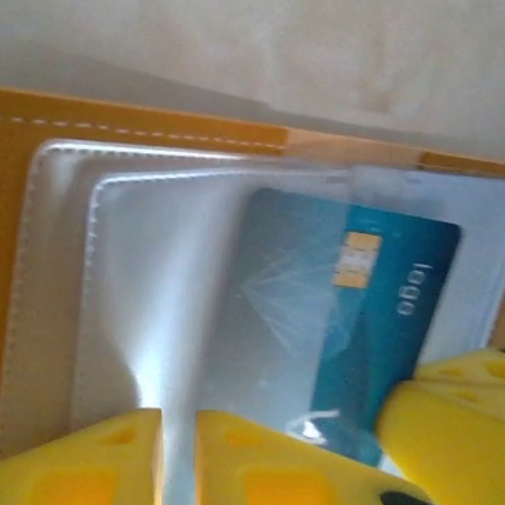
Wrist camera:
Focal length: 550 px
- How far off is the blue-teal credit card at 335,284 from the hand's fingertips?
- Roughly 0.041 m
